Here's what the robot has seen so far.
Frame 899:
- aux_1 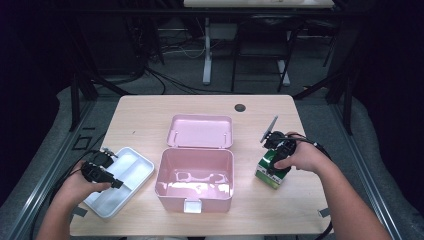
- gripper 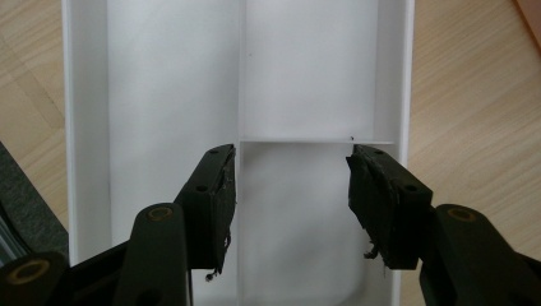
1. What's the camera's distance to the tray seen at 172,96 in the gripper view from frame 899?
~6.1 inches
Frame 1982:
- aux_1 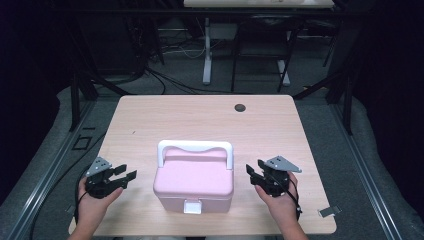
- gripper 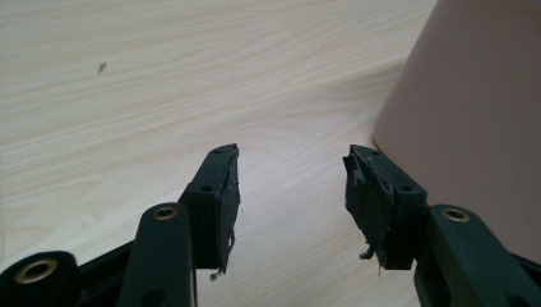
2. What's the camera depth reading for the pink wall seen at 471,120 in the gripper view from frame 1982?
~5.5 inches
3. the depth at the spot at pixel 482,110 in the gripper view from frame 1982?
~5.3 inches
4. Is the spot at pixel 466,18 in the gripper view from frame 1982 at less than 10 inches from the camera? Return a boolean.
True
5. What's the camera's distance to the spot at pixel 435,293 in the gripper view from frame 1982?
~2.5 inches
